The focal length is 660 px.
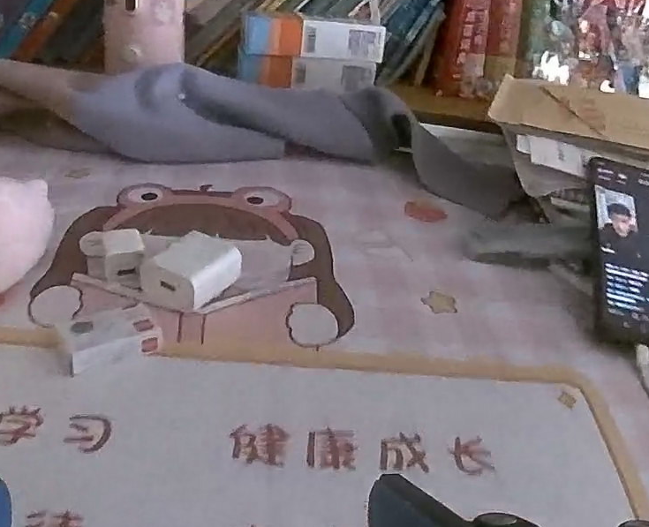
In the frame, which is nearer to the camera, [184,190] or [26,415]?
[26,415]

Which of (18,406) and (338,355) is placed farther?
(338,355)

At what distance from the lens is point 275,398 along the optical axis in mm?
352

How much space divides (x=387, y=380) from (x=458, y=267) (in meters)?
0.156

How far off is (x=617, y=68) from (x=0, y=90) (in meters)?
0.670

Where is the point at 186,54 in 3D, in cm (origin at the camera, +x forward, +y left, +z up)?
(71.0, 14.7, 23.9)

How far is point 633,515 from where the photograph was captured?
0.314 meters

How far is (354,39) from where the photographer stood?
672 millimetres

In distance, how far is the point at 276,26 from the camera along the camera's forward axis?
651 mm

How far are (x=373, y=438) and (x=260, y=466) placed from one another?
2.53 inches

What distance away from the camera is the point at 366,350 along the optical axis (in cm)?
40.1

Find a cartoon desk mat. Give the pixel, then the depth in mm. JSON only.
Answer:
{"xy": [208, 410], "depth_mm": 336}

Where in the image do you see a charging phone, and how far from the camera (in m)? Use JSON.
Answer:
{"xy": [636, 252], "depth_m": 0.466}

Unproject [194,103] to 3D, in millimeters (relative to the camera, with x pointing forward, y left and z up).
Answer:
(601, 118, 152)

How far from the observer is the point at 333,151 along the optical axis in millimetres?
634

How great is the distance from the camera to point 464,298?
18.37 inches

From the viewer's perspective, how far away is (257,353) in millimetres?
381

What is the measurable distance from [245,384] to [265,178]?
271 mm

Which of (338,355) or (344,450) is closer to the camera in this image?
(344,450)
